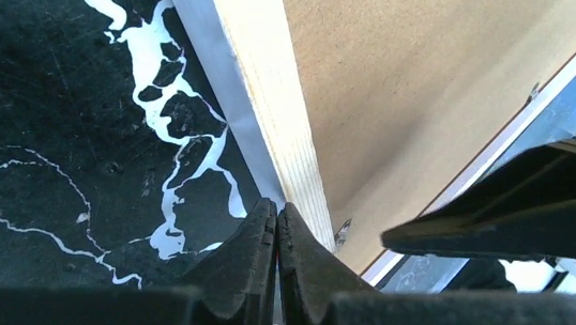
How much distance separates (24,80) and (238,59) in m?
0.04

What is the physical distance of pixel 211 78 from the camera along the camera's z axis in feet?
0.38

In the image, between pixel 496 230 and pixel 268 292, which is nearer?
pixel 268 292

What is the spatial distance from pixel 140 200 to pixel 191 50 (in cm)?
4.7

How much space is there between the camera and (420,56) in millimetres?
179

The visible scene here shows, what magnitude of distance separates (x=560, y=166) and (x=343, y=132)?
0.08 meters

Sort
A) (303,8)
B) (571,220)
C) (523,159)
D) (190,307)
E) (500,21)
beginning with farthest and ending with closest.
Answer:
(500,21)
(523,159)
(571,220)
(303,8)
(190,307)

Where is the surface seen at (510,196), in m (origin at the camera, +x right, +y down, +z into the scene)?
(0.085, 0.013, 0.177)

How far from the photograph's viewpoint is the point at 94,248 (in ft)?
0.43

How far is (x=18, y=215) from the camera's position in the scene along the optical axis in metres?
0.11

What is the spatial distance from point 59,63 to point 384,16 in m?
0.10

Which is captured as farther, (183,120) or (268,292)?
(183,120)

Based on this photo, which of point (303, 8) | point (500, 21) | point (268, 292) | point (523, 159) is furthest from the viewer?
point (500, 21)

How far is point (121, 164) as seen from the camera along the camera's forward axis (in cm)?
11.9

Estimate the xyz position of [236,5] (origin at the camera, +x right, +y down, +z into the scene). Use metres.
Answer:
(-0.010, -0.030, 0.088)

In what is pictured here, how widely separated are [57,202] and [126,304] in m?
0.09

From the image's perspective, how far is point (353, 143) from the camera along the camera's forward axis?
18.1cm

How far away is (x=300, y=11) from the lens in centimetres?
11.6

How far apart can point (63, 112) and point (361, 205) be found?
15.7 cm

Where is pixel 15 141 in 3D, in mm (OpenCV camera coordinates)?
(-56, -4, 94)

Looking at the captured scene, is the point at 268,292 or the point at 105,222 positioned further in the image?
the point at 105,222

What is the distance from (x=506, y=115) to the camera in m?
0.34

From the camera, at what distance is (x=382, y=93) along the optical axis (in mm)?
174
